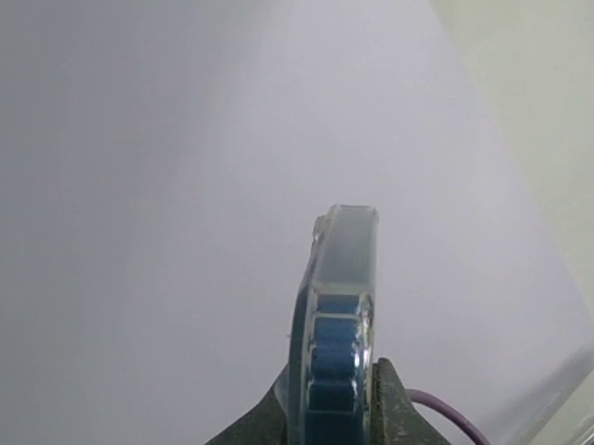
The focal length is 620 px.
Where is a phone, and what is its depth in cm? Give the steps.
Pixel: (329, 375)
Endpoints: (286, 418), (366, 420)
Apparent span = sqrt((366 - 286)**2 + (420 - 418)**2) = 80 px
Physical span ~ 1.1 cm
Depth = focal length * physical span / apparent span = 620 * 1.1 / 80 = 8.5 cm
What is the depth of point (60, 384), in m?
0.676
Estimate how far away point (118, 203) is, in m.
0.690
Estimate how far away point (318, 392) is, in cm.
8.6
